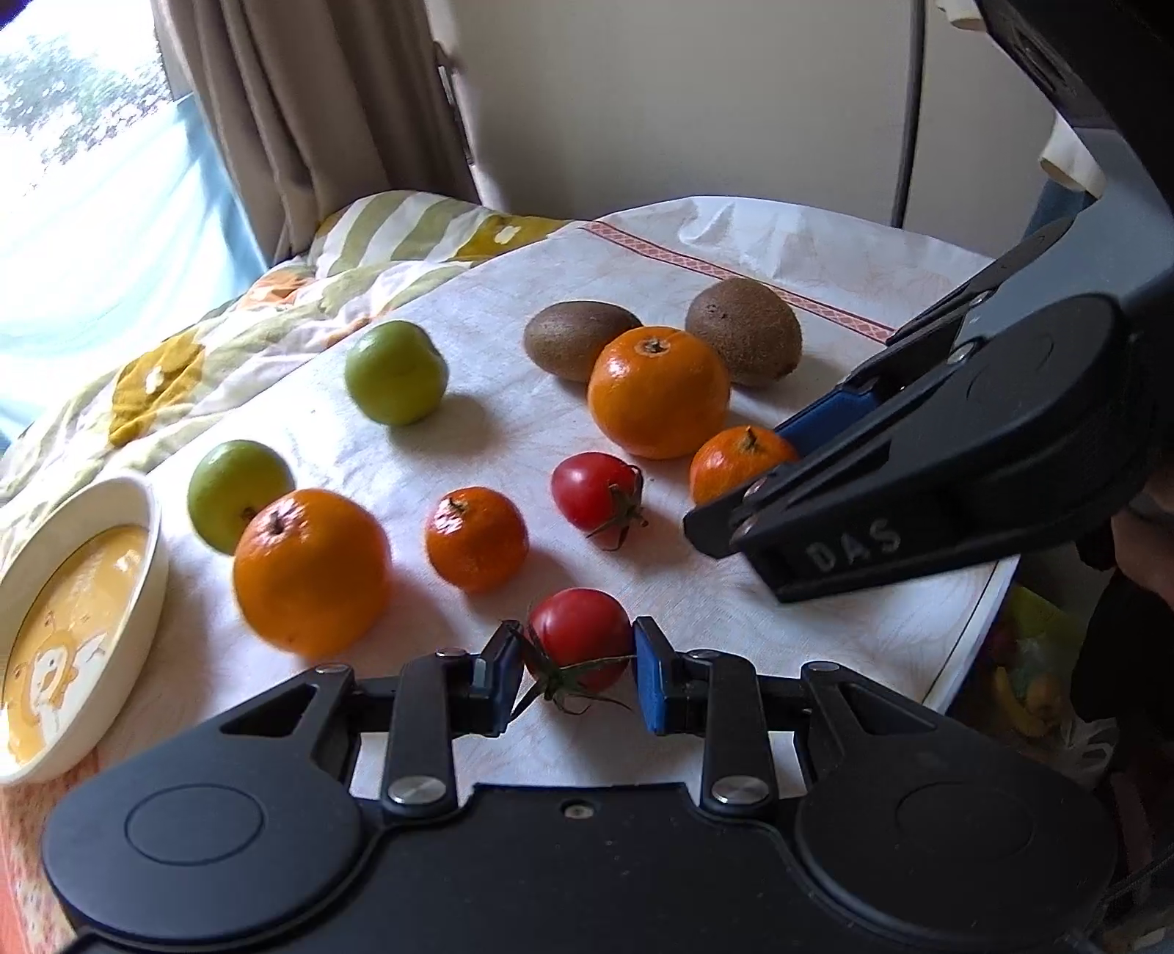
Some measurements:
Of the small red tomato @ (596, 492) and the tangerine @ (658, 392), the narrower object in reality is the small red tomato.
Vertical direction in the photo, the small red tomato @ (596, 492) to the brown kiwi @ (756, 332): up.
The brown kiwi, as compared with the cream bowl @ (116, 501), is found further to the right in the image.
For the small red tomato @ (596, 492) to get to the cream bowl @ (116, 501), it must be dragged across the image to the left.
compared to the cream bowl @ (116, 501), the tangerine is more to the right in this shot.
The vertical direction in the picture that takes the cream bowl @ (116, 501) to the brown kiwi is up.
